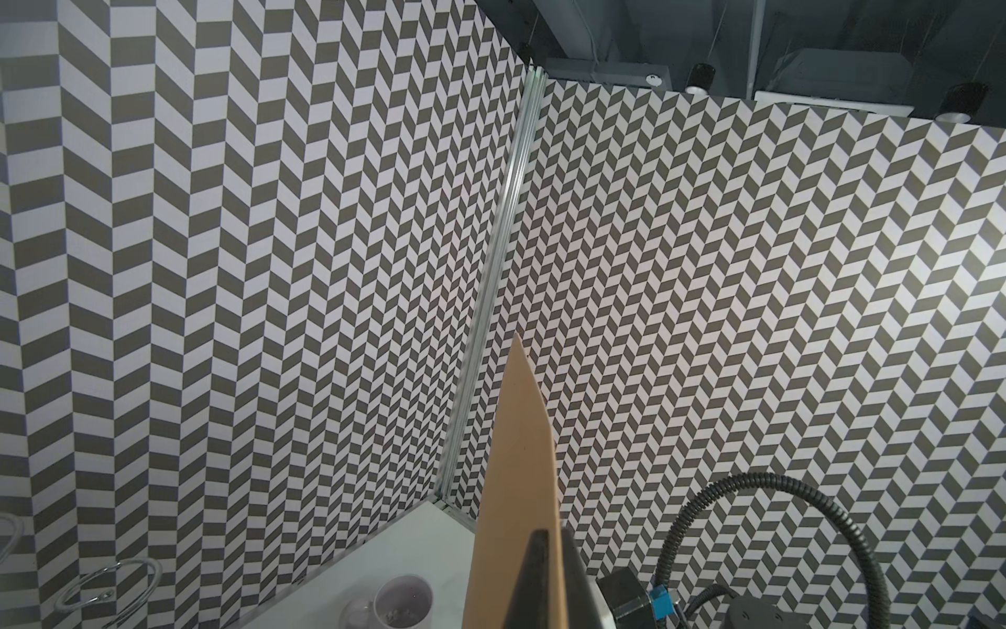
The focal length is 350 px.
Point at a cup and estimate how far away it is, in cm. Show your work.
Pixel: (400, 608)
Endpoints: (350, 601), (432, 601)
Apparent span = 432 - 350 = 82 px
True span ≈ 13.1 cm
Depth = focal length × true span / apparent span = 350 × 13.1 / 82 = 55.9 cm
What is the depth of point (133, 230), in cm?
32.5
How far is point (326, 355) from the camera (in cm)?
53.0
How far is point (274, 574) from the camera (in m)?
0.572
